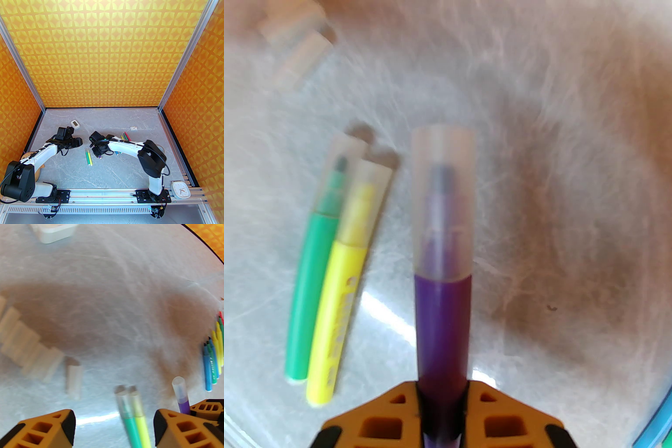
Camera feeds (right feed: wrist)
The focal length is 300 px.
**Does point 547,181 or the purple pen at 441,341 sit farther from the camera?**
point 547,181

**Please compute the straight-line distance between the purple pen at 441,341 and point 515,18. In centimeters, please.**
14.4 cm

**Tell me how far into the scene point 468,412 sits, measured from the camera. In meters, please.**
0.067 m

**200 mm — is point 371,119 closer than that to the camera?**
yes

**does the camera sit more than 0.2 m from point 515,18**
no

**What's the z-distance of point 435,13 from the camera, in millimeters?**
119 mm

